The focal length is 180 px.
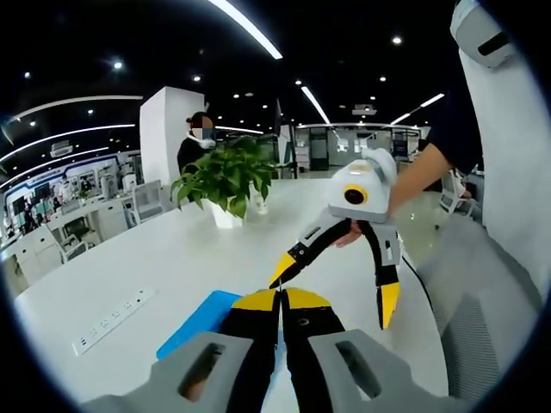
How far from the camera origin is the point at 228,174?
53.7 cm

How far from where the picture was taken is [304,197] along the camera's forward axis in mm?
1072

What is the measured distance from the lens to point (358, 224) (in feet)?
0.736

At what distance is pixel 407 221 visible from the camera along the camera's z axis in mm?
2510

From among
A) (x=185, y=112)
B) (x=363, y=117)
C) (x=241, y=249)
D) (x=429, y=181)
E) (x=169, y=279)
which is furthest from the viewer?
(x=363, y=117)

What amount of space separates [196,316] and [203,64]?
3.351m

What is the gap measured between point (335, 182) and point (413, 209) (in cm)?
384.5

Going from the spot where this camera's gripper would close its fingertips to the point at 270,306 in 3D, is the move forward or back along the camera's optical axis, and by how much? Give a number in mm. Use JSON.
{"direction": "back", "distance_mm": 30}

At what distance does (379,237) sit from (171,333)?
1.160ft

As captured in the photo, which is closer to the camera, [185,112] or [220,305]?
[220,305]

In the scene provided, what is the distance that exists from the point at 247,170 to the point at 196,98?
337.7 centimetres

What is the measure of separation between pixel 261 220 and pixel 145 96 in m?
3.796

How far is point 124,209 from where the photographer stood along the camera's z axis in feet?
5.846

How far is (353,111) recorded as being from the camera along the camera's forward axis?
189.91 inches

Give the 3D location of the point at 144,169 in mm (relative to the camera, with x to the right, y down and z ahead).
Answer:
(-2638, -753, 2793)

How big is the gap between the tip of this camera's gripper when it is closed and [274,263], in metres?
0.332

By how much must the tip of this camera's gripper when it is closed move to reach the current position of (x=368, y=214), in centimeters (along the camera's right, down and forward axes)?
(10.0, -5.0, 7.6)

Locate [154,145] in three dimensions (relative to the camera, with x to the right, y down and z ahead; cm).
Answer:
(-219.3, -108.8, 252.8)

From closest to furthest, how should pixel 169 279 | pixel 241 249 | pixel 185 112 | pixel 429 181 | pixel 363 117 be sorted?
pixel 429 181
pixel 169 279
pixel 241 249
pixel 185 112
pixel 363 117

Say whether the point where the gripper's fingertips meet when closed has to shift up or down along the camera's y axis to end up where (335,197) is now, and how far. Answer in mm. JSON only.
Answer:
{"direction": "up", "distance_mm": 70}

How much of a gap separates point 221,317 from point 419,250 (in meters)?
2.345

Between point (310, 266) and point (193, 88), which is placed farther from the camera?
point (193, 88)

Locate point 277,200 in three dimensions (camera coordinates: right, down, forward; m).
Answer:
(-0.007, -0.043, 1.049)

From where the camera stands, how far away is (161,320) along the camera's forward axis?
0.241 metres

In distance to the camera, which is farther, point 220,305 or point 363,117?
point 363,117

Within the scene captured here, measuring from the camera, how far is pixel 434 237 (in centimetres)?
187.5

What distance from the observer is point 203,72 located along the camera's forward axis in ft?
7.783
